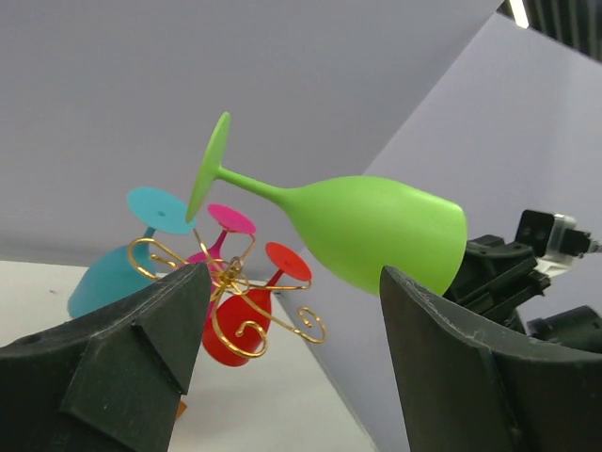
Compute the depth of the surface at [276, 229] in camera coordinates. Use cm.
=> Roughly 101.0 centimetres from the viewpoint.
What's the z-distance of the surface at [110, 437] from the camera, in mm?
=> About 79 millimetres from the camera.
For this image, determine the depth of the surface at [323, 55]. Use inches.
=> It's roughly 28.4 inches from the lens.
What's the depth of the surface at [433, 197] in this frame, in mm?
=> The depth is 243 millimetres.
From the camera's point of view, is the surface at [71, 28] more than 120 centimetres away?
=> No
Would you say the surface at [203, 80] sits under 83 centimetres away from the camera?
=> Yes
